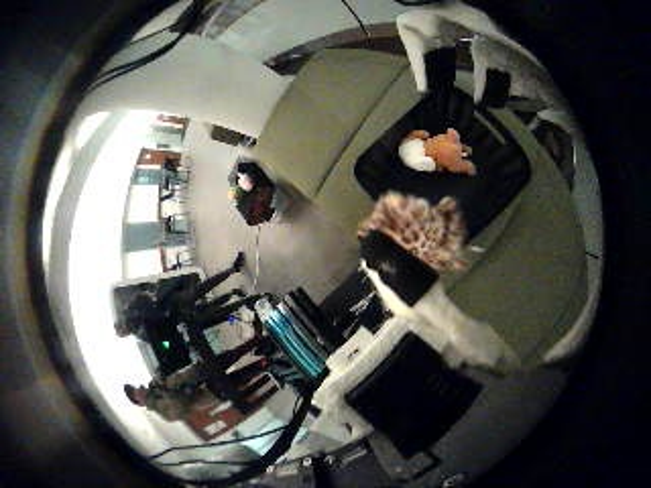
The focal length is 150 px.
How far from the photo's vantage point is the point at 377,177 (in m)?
0.44

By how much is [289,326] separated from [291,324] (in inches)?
0.41

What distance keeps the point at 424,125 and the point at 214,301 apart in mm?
2294

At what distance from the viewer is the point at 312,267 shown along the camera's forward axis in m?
1.26

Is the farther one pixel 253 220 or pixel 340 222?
pixel 253 220

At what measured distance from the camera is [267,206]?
114.2 cm

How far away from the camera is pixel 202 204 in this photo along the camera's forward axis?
8.955 ft

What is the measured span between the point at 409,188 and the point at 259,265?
1.65m

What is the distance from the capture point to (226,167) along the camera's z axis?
6.536 feet

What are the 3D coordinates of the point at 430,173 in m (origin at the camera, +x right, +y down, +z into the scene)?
(0.306, -0.191, 0.362)

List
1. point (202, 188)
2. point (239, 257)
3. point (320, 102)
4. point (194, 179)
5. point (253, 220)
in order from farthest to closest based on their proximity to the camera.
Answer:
point (194, 179) → point (202, 188) → point (239, 257) → point (253, 220) → point (320, 102)

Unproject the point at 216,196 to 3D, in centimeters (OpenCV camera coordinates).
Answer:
(-182.0, -75.5, 223.5)

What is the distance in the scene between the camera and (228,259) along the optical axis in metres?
2.11

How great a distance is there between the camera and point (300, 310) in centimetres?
31.6

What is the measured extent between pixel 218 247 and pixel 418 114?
289.3cm

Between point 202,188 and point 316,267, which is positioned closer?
point 316,267

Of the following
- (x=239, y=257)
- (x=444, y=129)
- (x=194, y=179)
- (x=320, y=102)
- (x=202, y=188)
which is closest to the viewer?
(x=444, y=129)

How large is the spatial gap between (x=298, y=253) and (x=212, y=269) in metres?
2.43

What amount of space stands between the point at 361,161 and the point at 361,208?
183 mm

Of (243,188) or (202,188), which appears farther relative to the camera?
(202,188)

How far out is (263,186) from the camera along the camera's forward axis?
3.362ft

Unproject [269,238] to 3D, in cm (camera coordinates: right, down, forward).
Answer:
(-54.6, -1.4, 151.2)

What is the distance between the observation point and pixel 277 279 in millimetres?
1511
